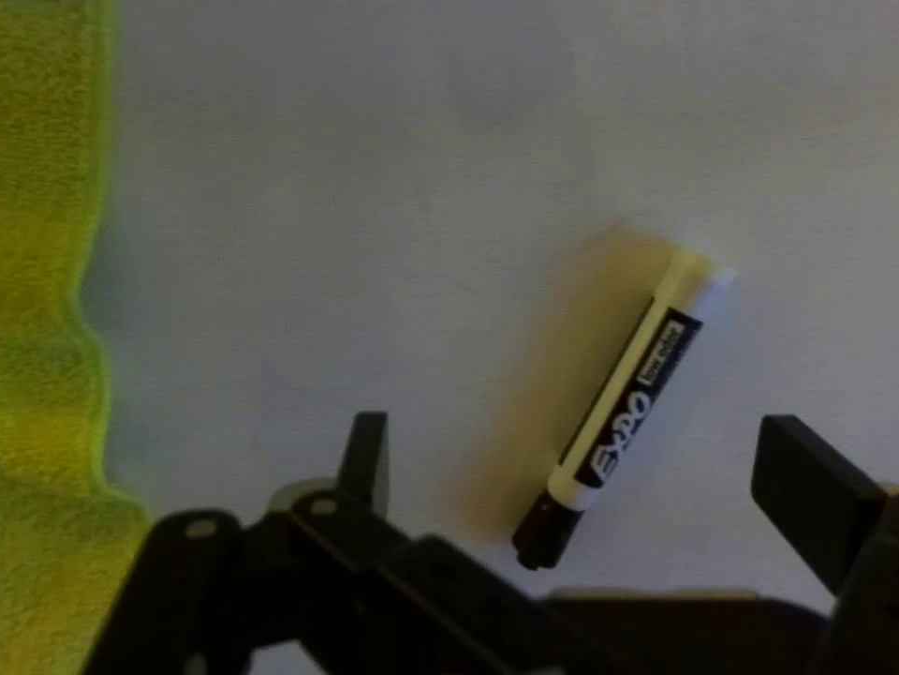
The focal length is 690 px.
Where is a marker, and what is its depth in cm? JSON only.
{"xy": [692, 287], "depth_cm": 21.5}
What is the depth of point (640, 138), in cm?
21.6
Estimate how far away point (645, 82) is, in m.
0.211
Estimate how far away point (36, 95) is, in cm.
20.6
